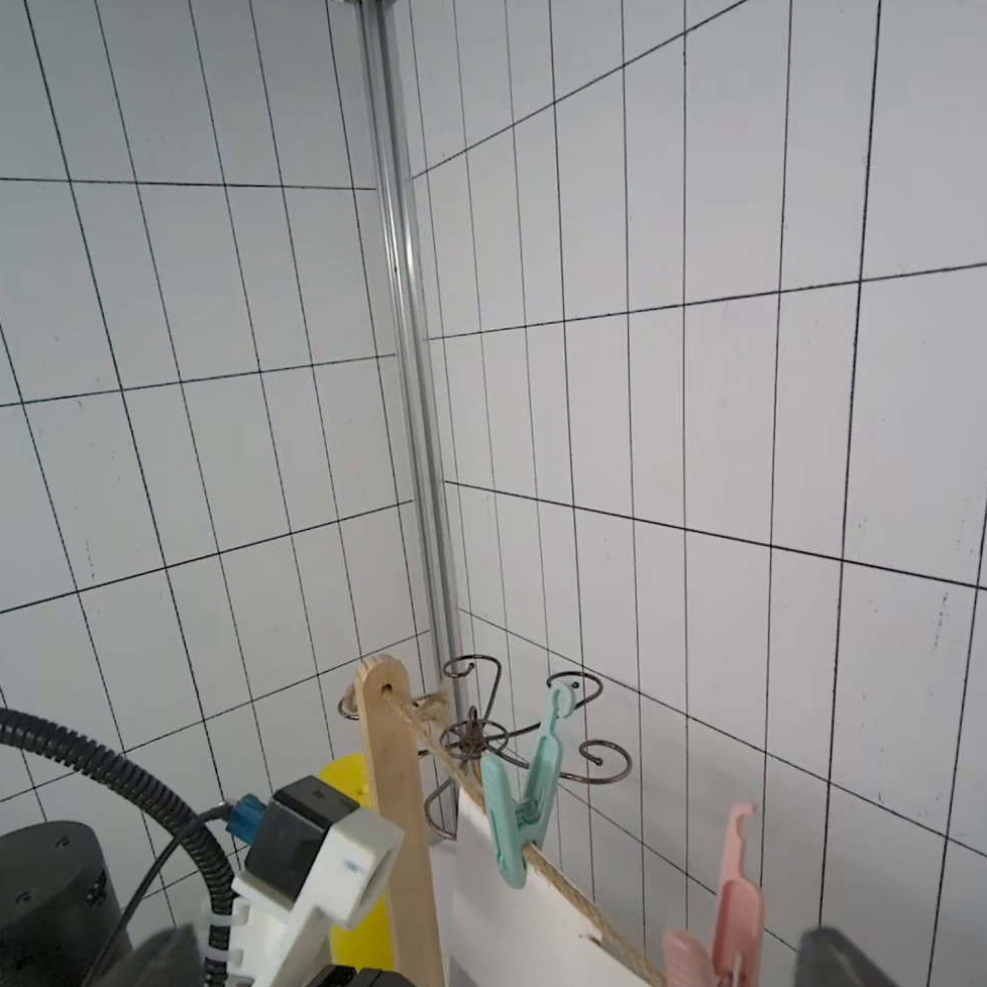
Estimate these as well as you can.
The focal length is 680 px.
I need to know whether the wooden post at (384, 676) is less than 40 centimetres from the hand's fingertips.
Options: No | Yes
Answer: Yes
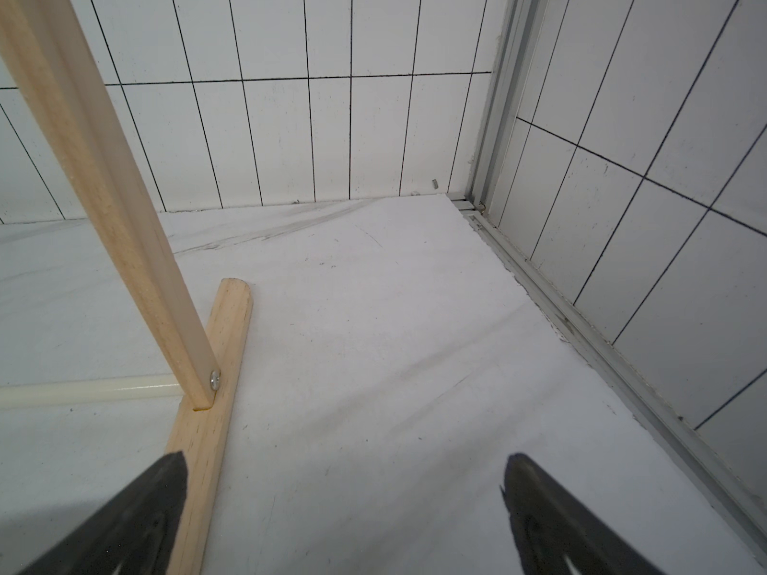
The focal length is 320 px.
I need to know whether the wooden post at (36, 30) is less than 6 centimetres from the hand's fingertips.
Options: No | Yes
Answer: No
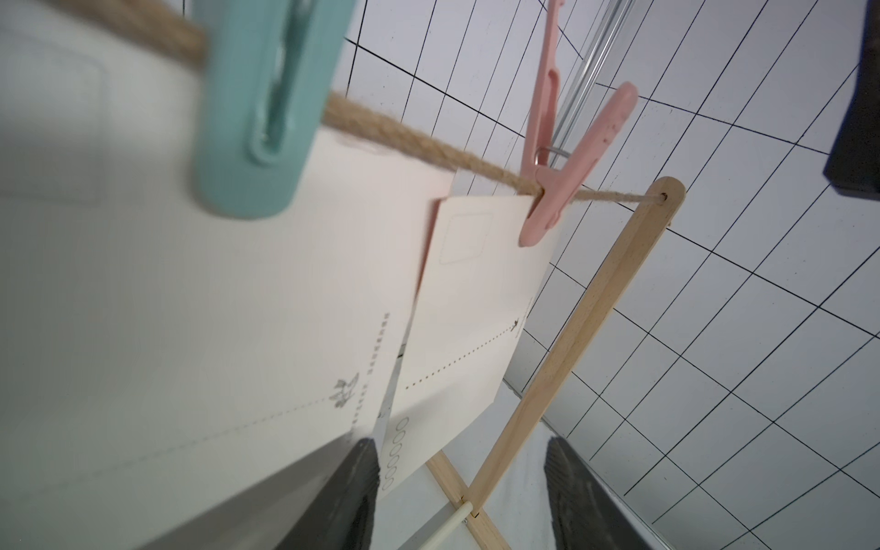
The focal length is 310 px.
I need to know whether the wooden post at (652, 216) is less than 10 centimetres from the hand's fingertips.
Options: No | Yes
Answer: No
